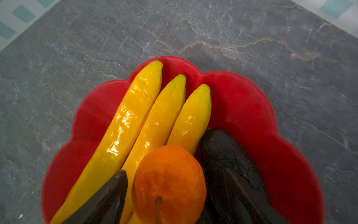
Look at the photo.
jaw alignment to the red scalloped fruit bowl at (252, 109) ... 7.8 cm to the right / 2.9 cm up
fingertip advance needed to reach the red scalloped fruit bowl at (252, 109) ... 4.9 cm
